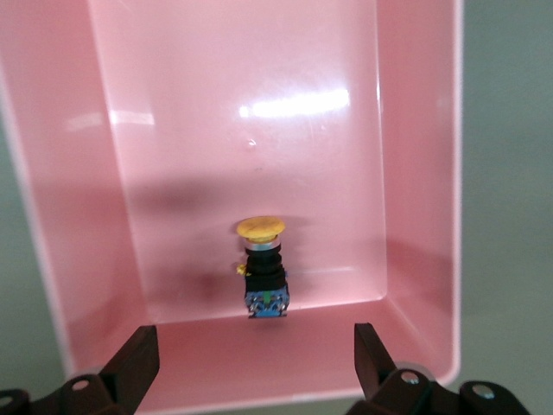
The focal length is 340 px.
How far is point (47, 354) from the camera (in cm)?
30.4
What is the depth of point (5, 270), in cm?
28.7
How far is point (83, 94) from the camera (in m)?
0.237
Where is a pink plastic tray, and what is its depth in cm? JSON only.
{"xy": [168, 121], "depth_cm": 26.7}
